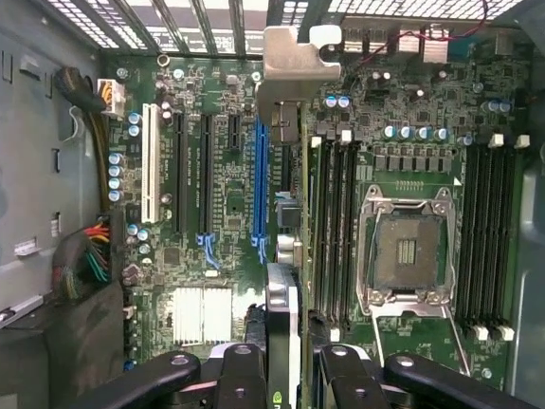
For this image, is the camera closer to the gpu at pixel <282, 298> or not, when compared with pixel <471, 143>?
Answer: Yes
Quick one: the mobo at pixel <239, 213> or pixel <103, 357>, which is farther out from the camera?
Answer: The mobo at pixel <239, 213>, by depth.
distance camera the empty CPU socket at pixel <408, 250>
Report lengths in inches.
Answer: The depth is 11.5 inches.
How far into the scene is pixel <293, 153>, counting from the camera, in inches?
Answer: Somewhere near 11.1 inches.
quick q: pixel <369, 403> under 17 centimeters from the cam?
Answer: Yes
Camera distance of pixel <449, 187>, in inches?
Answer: 11.5 inches from the camera.
